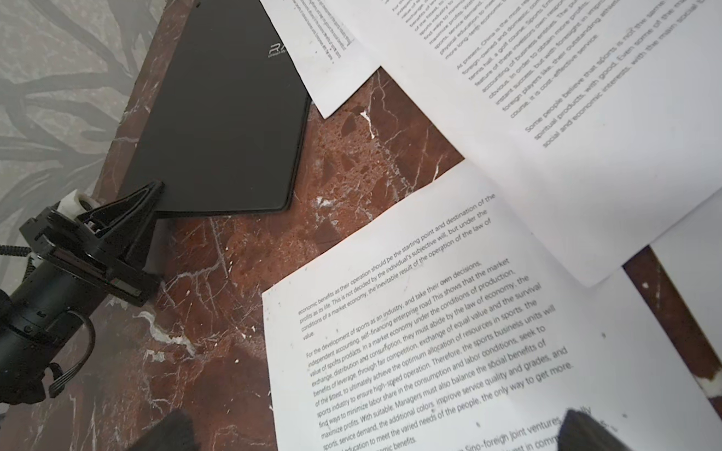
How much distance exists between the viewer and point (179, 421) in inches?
3.61

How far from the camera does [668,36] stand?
16.5 cm

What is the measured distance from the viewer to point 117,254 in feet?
1.103

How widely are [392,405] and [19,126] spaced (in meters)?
0.685

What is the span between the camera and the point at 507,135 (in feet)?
0.654

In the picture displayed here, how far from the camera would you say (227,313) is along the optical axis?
0.299 meters

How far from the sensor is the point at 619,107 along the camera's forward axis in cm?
17.0

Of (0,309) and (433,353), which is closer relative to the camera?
(433,353)

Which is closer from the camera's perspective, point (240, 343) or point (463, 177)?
point (463, 177)

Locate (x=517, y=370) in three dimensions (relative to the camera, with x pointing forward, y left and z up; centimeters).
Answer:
(16.7, -7.1, -6.2)

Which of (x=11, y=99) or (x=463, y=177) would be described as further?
(x=11, y=99)

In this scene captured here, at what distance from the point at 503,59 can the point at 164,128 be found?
0.406 meters

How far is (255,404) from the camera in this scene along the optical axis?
256 millimetres

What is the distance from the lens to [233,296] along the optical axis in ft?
0.986

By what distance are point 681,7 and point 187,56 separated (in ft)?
1.674

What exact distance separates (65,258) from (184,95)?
229 millimetres

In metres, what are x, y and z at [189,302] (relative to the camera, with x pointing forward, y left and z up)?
(0.335, 0.151, -0.063)

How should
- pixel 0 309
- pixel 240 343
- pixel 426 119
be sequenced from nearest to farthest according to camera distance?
pixel 426 119
pixel 240 343
pixel 0 309

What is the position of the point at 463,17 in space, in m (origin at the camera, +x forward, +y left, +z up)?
(0.240, -0.068, 0.129)

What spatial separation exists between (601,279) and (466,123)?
0.352 ft

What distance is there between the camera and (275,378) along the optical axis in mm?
249

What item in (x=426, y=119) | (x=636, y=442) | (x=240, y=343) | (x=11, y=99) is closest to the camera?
(x=636, y=442)

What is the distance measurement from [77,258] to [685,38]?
42.7 cm
